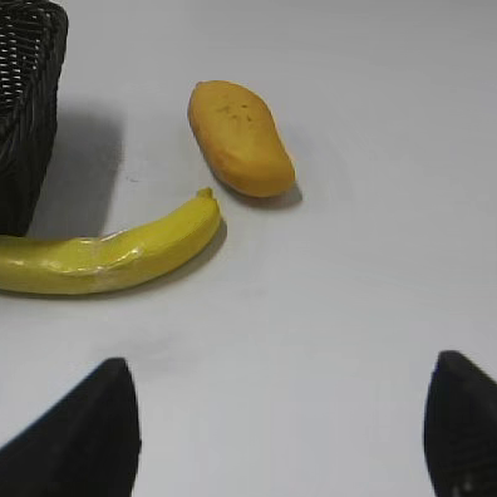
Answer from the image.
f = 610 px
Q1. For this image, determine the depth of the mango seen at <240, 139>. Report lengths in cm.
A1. 44.1cm

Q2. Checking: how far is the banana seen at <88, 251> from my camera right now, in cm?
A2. 38.9cm

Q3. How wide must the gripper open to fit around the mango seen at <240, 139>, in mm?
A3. 58mm

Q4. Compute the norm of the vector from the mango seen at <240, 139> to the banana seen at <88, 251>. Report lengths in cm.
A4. 13.3cm

